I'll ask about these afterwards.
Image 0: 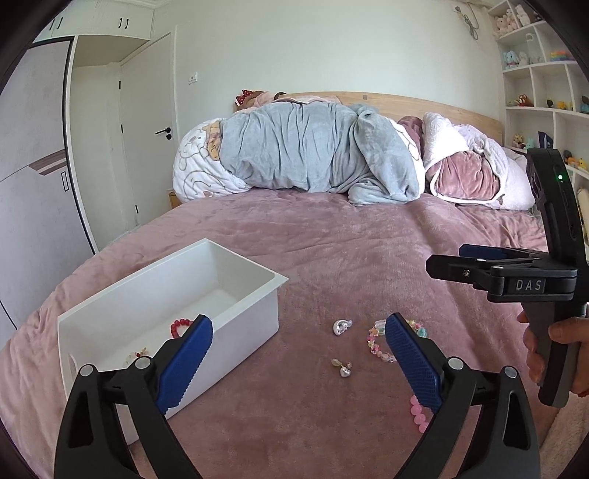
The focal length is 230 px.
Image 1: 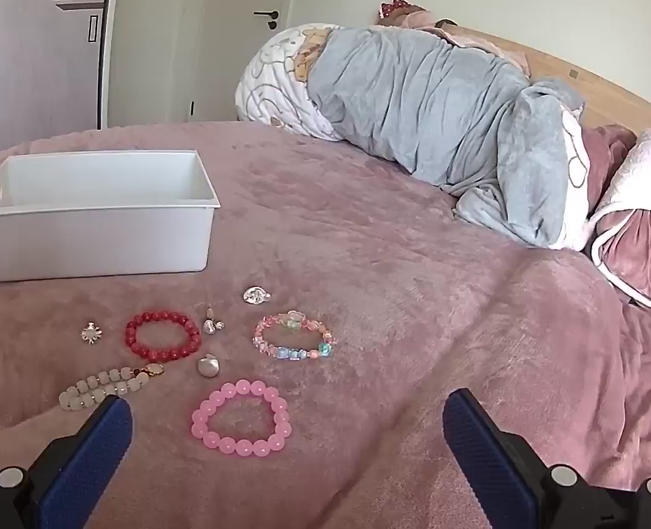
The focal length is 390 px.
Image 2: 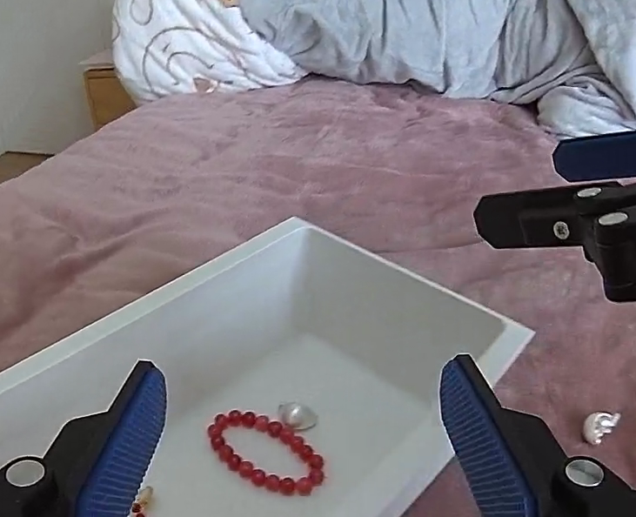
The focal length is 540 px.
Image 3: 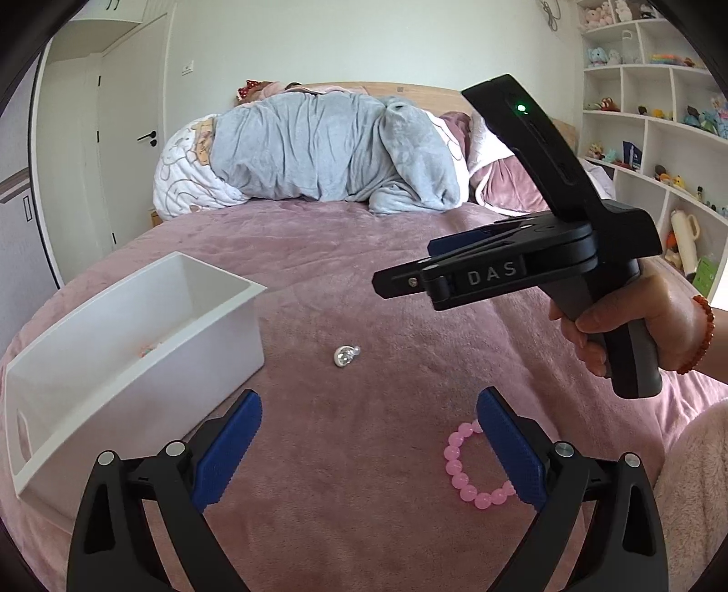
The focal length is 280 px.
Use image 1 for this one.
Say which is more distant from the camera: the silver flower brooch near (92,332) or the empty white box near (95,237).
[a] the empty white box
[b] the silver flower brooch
a
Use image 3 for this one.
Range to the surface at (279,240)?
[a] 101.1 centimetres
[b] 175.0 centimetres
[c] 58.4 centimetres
c
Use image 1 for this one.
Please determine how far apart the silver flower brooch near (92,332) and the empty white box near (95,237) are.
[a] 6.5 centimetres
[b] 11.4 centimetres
b
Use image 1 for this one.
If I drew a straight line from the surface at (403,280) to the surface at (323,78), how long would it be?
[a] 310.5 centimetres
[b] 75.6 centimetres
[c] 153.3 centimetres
b
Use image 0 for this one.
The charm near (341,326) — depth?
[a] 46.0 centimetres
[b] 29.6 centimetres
b
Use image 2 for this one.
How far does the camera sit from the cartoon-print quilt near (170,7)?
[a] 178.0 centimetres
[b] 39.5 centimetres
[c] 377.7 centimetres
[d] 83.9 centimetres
d
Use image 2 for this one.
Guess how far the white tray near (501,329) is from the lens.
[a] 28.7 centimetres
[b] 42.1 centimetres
a
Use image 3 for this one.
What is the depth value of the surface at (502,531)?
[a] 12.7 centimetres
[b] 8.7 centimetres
a
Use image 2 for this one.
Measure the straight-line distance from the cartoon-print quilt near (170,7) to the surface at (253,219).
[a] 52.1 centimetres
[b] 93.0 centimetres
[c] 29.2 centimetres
a
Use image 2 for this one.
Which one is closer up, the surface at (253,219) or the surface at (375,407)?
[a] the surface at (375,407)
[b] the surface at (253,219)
a
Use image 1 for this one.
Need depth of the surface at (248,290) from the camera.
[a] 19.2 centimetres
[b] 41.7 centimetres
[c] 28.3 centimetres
b
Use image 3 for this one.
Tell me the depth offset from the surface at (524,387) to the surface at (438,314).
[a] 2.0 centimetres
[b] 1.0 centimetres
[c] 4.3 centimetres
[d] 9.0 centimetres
d
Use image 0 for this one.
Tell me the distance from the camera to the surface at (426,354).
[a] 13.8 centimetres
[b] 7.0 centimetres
b
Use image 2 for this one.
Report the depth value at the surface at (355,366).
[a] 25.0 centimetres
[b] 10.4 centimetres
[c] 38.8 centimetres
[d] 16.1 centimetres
c
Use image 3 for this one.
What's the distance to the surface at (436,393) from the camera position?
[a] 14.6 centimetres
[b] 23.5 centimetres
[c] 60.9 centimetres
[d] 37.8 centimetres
b
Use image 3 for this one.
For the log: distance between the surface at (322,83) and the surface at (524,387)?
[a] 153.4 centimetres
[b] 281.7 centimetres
a
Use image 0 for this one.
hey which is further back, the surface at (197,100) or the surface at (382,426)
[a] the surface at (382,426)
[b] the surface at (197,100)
b
